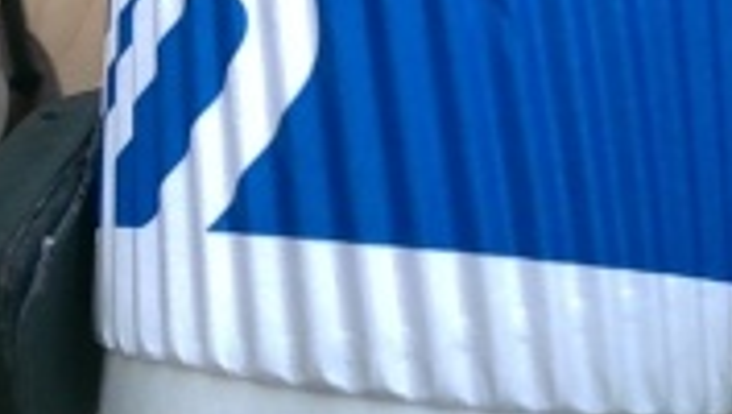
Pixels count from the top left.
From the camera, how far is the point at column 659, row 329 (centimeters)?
6.4cm.

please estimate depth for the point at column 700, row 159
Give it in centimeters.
6.3cm.

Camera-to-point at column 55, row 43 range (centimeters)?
26.6cm.

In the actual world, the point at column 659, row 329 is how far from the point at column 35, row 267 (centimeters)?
4.8cm.

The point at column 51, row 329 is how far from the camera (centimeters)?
7.4cm.

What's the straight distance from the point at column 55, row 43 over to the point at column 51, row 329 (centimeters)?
21.2cm.

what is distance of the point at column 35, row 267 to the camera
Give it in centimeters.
7.2cm.

